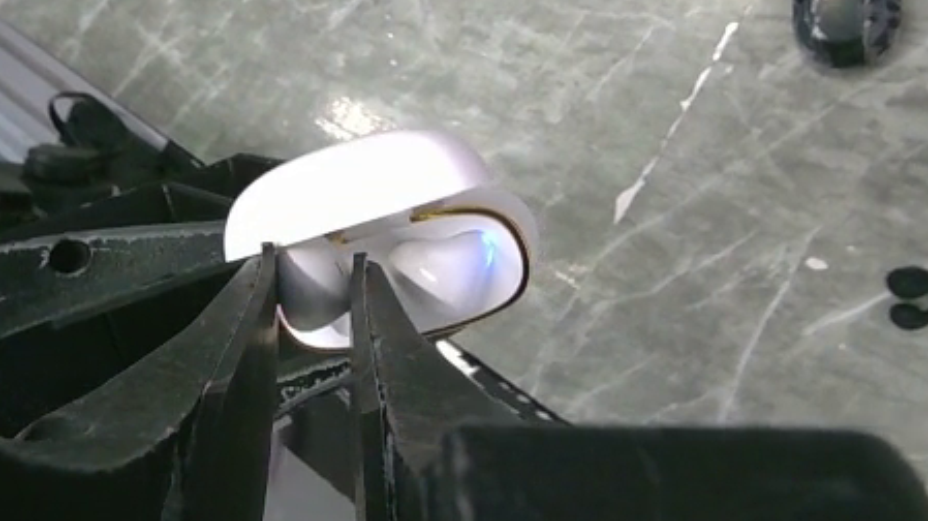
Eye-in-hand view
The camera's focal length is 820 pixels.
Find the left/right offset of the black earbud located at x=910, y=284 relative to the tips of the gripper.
247 millimetres to the right
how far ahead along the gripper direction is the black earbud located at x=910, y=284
about 105 millimetres
